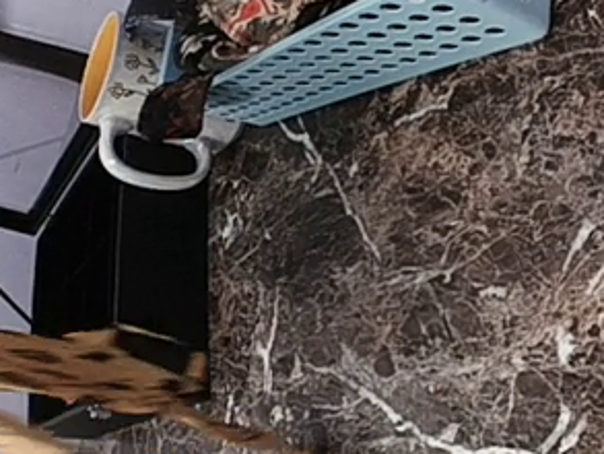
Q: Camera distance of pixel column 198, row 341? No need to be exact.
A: The depth is 53 cm.
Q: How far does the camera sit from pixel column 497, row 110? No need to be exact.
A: Close to 32 cm.
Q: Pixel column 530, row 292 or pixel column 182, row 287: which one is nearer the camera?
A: Pixel column 530, row 292 is in front.
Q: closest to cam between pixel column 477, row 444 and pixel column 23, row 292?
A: That would be pixel column 477, row 444.
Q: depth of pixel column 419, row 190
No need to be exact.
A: Pixel column 419, row 190 sits about 36 cm away.
